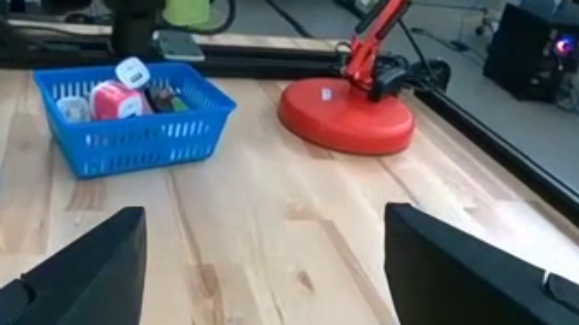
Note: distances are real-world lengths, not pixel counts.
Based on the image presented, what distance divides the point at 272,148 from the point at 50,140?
209 millimetres

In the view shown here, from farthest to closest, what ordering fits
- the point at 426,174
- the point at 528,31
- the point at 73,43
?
the point at 528,31, the point at 73,43, the point at 426,174

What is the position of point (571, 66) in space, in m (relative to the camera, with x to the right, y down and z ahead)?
(1.600, -0.556, 3.389)

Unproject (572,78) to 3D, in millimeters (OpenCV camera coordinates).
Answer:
(1653, -501, 3484)

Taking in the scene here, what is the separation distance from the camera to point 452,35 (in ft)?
14.058

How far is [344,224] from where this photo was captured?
18.14 inches

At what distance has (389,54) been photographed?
684 mm

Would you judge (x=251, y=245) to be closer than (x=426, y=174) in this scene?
Yes

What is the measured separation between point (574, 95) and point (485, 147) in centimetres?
319.0

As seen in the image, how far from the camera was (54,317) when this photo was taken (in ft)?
0.203

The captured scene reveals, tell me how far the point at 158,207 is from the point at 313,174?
15.5 centimetres

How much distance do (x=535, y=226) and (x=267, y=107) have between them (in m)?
0.294

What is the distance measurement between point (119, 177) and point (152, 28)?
0.808 feet

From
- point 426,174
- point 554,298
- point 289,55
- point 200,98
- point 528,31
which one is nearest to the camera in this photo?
point 554,298

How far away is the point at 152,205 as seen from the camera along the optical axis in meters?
0.431

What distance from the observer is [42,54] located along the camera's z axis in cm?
60.9

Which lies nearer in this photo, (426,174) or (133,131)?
(133,131)

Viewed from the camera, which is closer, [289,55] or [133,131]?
[133,131]

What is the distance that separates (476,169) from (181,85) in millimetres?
312

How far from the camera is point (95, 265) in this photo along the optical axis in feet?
0.249

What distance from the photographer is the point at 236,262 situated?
1.288 ft

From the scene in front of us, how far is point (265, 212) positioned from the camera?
453 millimetres

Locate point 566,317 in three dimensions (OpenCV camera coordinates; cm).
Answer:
(3.1, 1.8, 6.8)
